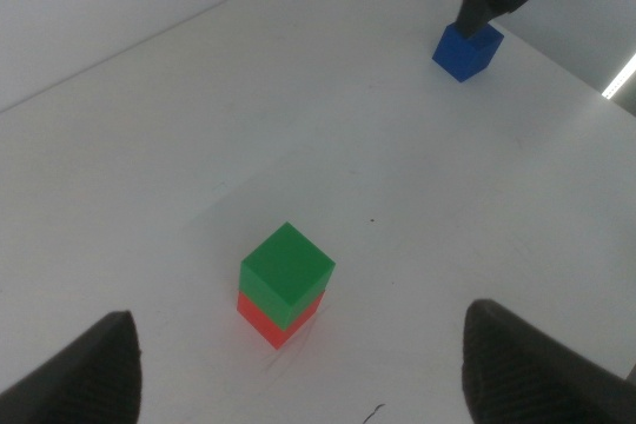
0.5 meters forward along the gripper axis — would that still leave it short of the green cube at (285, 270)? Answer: no
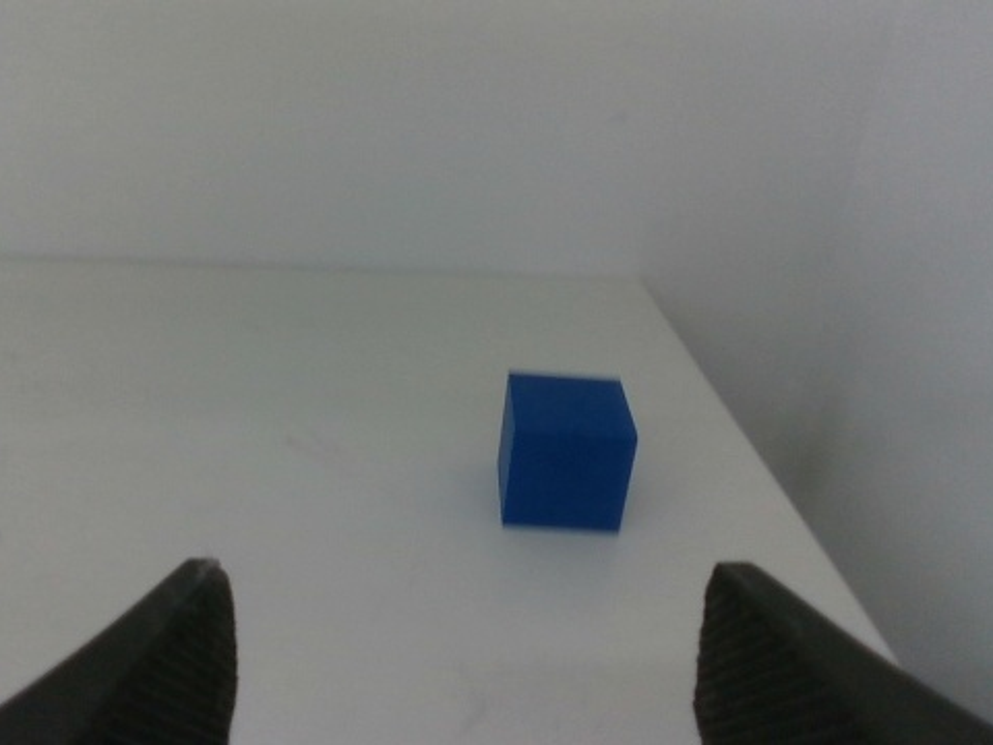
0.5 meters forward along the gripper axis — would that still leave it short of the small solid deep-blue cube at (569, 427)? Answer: no
